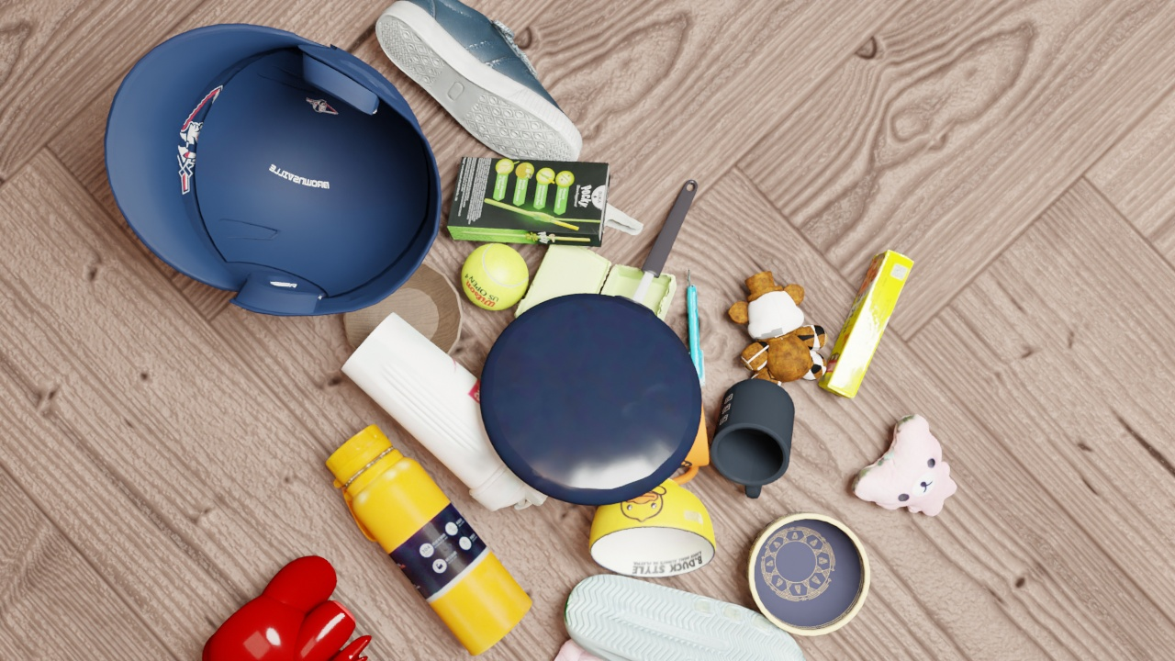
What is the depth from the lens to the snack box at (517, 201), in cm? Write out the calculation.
Opposite edges: (451, 198), (608, 205)
Real size across the view ≈ 15.3 cm
Apparent size = √((608 - 451)² + (205 - 198)²) = 157 px
Focal length ≈ 840 px
Depth = focal length · real size / apparent size = 840 · 15.3 / 157 = 81.9 cm
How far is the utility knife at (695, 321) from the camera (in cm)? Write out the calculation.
Opposite edges: (689, 272), (700, 384)
Real size across the view ≈ 11.3 cm
Apparent size = √((700 - 689)² + (384 - 272)²) = 113 px
Depth = focal length · real size / apparent size = 840 · 11.3 / 113 = 84.0 cm
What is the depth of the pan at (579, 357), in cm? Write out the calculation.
Opposite edges: (694, 181), (534, 490)
Real size across the view ≈ 32.1 cm
Apparent size = √((694 - 534)² + (490 - 181)²) = 348 px
Depth = focal length · real size / apparent size = 840 · 32.1 / 348 = 77.5 cm
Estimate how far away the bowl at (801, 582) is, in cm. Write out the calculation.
Opposite edges: (747, 574), (870, 574)
Real size across the view ≈ 11.8 cm
Apparent size = 870 - 747 = 123 px
Depth = focal length · real size / apparent size = 840 · 11.8 / 123 = 80.6 cm
